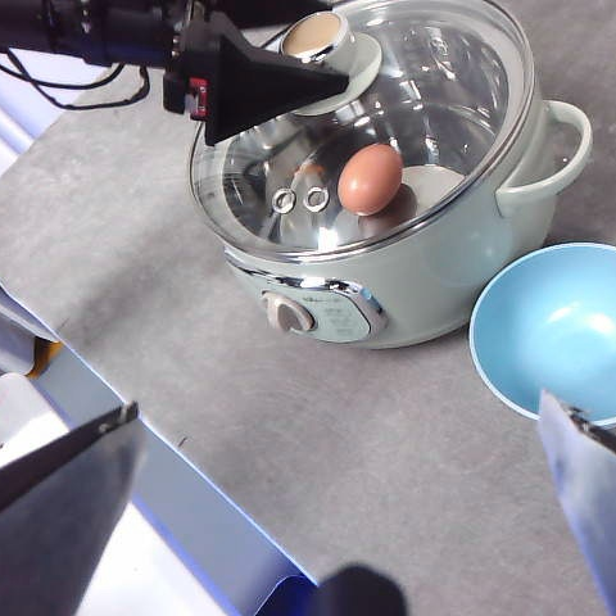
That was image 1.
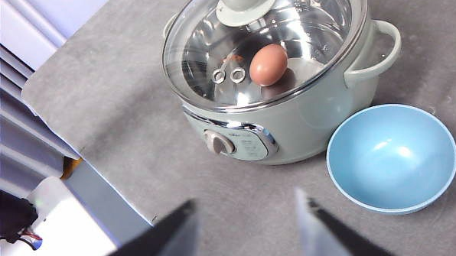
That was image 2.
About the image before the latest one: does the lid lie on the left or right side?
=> right
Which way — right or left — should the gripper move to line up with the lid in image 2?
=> right
